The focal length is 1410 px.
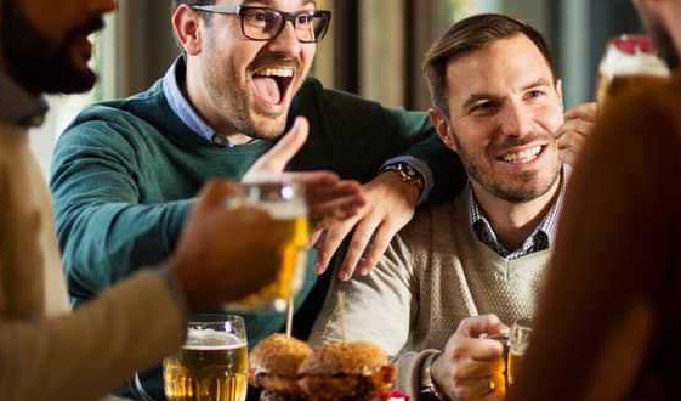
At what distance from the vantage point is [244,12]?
2734 millimetres

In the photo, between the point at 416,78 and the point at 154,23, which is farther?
the point at 416,78

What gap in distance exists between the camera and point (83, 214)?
218cm

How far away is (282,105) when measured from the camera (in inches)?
109

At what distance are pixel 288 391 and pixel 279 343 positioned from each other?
3.5 inches

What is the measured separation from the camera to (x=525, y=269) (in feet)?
9.11

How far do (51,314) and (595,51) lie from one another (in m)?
5.75

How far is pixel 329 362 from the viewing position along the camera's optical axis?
6.77ft

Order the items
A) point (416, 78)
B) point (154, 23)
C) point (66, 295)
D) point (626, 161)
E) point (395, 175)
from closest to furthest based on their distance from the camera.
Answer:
point (626, 161) → point (66, 295) → point (395, 175) → point (154, 23) → point (416, 78)

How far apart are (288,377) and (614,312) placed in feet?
3.02

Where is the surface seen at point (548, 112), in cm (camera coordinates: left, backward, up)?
(-41, -281, 18)

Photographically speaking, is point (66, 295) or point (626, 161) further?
point (66, 295)

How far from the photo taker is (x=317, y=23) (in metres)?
2.86

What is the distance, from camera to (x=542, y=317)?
1.34 m

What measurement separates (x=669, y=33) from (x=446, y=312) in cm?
137

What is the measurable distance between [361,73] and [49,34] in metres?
4.17

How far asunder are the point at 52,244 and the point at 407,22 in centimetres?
459

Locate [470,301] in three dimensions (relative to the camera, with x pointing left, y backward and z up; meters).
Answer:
(-0.25, -2.74, -0.20)

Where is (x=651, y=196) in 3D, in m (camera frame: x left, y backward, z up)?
(-0.28, -1.27, 0.00)

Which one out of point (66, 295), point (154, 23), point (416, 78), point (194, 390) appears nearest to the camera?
point (66, 295)

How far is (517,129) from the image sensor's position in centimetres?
278

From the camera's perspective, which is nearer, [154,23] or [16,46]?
[16,46]

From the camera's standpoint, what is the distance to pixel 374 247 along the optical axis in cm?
265
